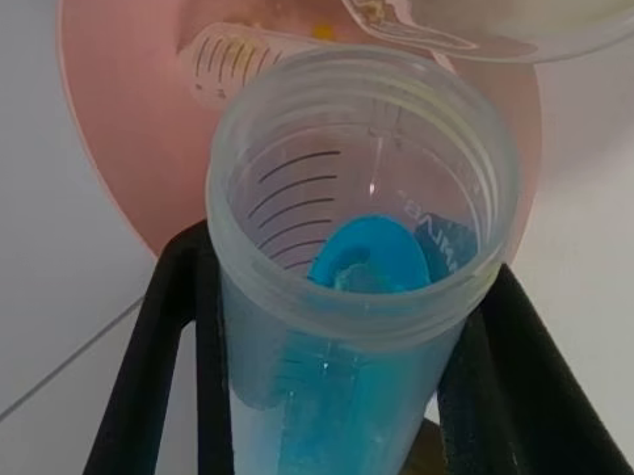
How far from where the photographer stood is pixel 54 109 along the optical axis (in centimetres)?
34.7

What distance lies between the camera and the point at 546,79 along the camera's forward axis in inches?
10.26

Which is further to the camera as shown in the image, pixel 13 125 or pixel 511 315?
pixel 13 125

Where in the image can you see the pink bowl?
(121,76)

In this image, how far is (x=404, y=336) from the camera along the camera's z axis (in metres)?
0.098

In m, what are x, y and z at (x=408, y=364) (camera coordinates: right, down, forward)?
(0.011, 0.015, 0.104)

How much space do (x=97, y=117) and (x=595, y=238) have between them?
167 mm

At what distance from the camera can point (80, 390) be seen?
0.419 metres

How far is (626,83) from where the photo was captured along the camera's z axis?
246 mm

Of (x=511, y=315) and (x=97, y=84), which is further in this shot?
(x=97, y=84)

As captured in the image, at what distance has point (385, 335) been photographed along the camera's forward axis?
9.8 centimetres

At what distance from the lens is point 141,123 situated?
0.287 meters

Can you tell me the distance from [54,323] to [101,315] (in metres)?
0.032

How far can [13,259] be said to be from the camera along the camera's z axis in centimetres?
35.4

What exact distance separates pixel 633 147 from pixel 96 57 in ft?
0.542

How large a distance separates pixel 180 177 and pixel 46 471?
0.672 ft

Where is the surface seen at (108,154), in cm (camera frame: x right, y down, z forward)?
(-7.1, -2.8, 28.3)
